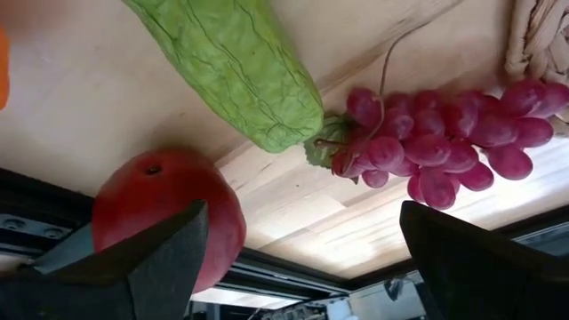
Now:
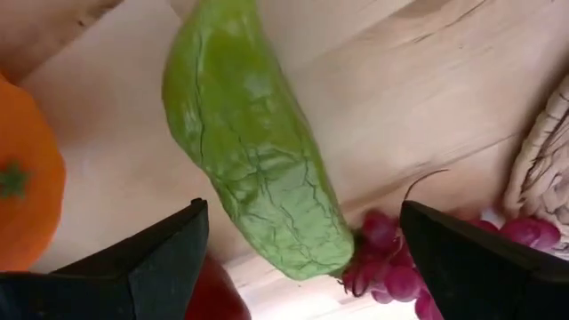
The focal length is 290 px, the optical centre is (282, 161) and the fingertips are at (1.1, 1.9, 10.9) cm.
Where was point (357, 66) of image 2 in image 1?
out of view
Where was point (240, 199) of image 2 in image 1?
[174, 36]
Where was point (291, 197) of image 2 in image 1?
[227, 29]
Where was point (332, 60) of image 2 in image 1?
out of view
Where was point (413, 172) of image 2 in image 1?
[394, 33]
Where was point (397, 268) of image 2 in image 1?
[379, 139]
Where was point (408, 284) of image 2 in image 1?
[388, 150]
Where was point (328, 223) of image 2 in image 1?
[281, 69]
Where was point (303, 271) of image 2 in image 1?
[272, 136]
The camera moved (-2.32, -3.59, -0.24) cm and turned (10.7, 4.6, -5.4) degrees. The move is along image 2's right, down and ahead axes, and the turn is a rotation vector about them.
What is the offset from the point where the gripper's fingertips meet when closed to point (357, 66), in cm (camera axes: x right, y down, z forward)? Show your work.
Match in image 1: out of view, so can't triangulate
Depth by eye ≈ 10.5 cm
Right of the camera = (x − centre x) × depth / focal length = (357 − 282) × 10.5 / 290 = 2.7 cm
Down from the camera = (y − centre y) × depth / focal length = (66 − 161) × 10.5 / 290 = -3.4 cm
Offset = (right, down, depth) − fingertips = (2.7, -3.4, 10.5) − (1.1, 1.9, 10.9) = (1.6, -5.3, -0.4) cm
Between the fingers? no
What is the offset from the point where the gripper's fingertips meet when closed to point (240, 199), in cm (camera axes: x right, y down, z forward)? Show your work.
Match in image 1: (174, 36)
Lens distortion: small
Corrected for the turn = (174, 36) rotated by (-10.7, -4.6, 5.4) degrees = (164, 83)
Parallax in y = 83 − 199 = -116 px
Pixels from centre = 83 − 161 = -78 px
Depth = (focal length × move down − pixels from centre × move ahead) / parallax = (290 × (-3.59) − (-78) × (-0.24)) / (-116) = (-1041.1 − 18.72) / (-116) = -1059.82 / (-116) = 9.1 cm
Right of the camera = (x − centre x) × depth / focal length = (240 − 282) × 9.1 / 290 = -1.3 cm
Down from the camera = (y − centre y) × depth / focal length = (199 − 161) × 9.1 / 290 = 1.2 cm
Offset = (right, down, depth) − fingertips = (-1.3, 1.2, 9.1) − (1.1, 1.9, 10.9) = (-2.4, -0.7, -1.8) cm
Between the fingers? maybe
